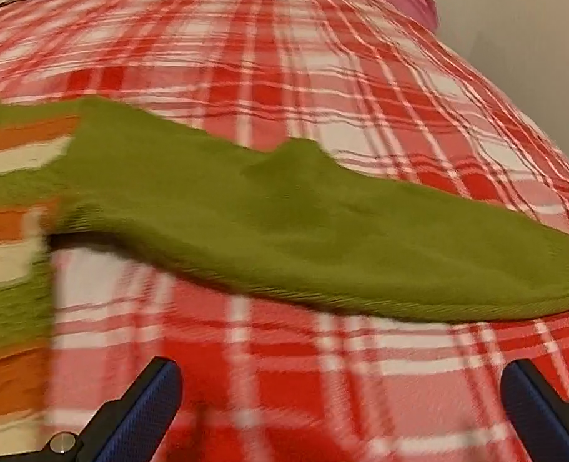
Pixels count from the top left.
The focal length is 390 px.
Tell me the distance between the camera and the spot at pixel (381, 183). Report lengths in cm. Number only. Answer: 24.9
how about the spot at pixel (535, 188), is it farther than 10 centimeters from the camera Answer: yes
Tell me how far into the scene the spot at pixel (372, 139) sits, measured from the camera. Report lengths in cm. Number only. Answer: 30.8
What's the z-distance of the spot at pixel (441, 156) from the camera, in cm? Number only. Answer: 30.0
